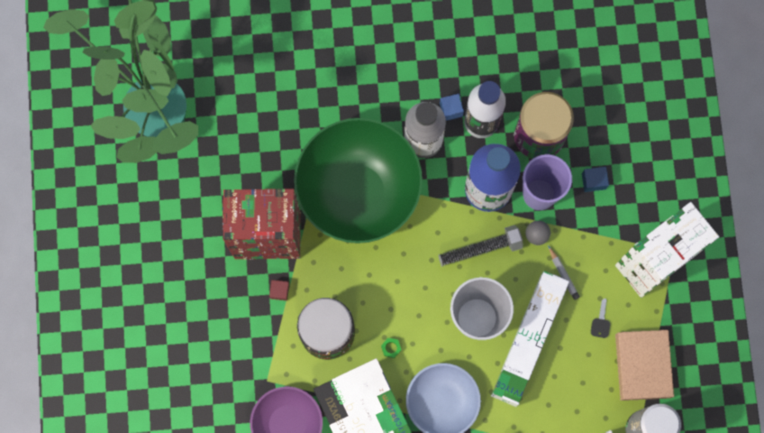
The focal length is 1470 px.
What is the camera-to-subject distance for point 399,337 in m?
2.100

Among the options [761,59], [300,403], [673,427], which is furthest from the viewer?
[761,59]

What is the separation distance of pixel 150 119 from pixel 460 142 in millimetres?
450

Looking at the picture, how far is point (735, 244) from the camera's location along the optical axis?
2.127 m

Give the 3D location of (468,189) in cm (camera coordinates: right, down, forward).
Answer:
(12.3, -3.8, 208.5)

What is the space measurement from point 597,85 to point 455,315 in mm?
415

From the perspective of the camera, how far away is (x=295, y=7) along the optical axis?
7.203 feet

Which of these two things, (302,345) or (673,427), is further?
(302,345)

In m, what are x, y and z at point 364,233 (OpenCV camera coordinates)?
(-0.025, 0.024, 2.105)

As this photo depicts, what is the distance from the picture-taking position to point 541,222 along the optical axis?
6.897 ft

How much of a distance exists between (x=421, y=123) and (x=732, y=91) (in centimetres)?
124.0

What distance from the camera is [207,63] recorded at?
2179mm

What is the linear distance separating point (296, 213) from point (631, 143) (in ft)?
1.660

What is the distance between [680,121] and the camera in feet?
7.093

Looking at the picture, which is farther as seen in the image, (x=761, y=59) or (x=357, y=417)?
(x=761, y=59)

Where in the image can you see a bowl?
(358, 180)

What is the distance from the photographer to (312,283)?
83.27 inches

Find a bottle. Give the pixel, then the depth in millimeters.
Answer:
[425, 129], 2030 millimeters

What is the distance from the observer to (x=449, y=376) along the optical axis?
2.080m
